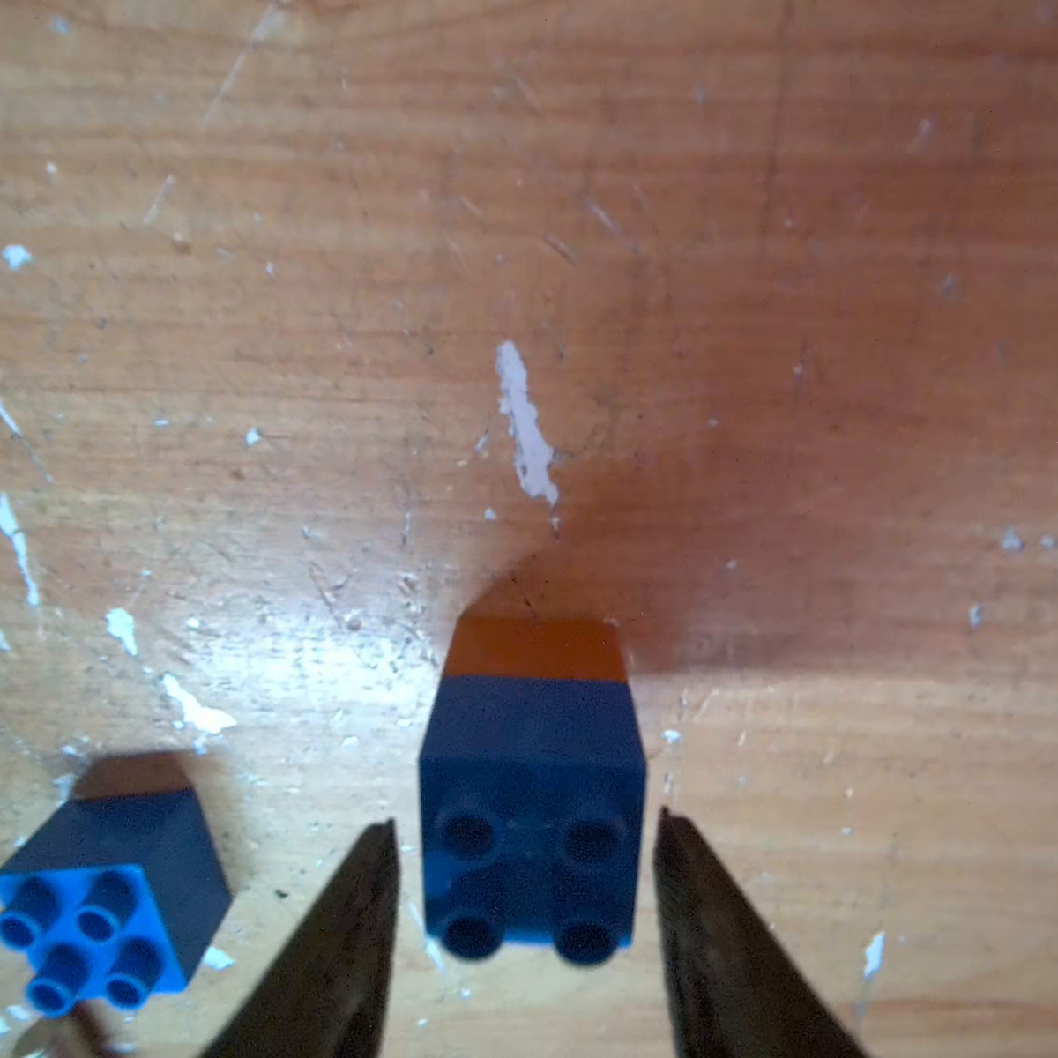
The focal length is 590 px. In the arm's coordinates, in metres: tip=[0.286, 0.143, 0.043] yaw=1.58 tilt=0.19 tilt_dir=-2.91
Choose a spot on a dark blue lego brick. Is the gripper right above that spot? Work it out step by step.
Dark blue lego brick: at (532, 825)
Spot straight below the gripper: (531, 853)
Error right in the picture ≈ 0.000 m
Error up in the picture ≈ 0.013 m
Picture right, in the arm's axes = (cos(yaw), sin(yaw)) = (cos(1.58), sin(1.58)) = (-0.009, 1.000)
Picture up, in the arm's axes = (-sin(yaw), cos(yaw)) = (-1.000, -0.009)
Move = error right * picture right + error up * picture up = 0.000 * (-0.009, 1.000) + 0.013 * (-1.000, -0.009) = (-0.013, 0.000) m
New position = tip + move = (0.286, 0.143) + (-0.013, 0.000) = (0.273, 0.143) m
Distance to move = sqrt((-0.013)^2 + 0.000^2) = 0.013 m
Lined up (within 0.02 m)? 0.013 < 0.02, so yes
